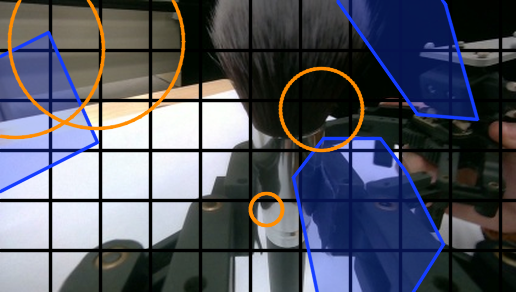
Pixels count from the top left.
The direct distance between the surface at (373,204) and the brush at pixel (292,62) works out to 43 mm.
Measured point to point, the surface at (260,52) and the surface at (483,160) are 187 mm apart.
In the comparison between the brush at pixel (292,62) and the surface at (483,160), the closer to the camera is the brush at pixel (292,62).
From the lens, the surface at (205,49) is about 1387 mm away.
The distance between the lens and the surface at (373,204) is 70 mm.
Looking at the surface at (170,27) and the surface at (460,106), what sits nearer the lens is the surface at (460,106).
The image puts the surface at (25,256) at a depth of 211 mm.
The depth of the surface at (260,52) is 63 mm.
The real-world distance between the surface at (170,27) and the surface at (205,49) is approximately 424 mm.
